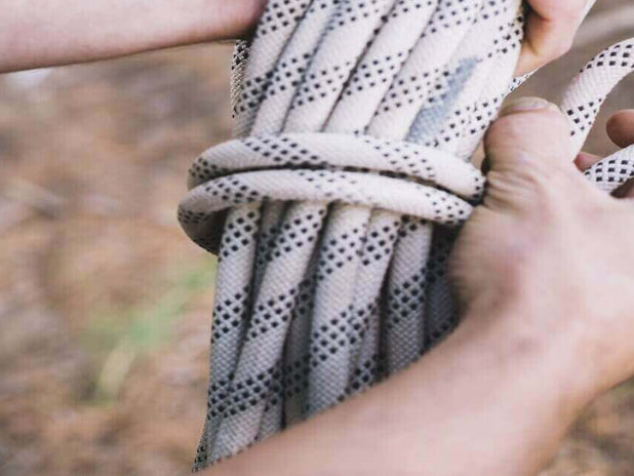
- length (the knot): 9.0cm.
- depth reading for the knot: 48.7cm.
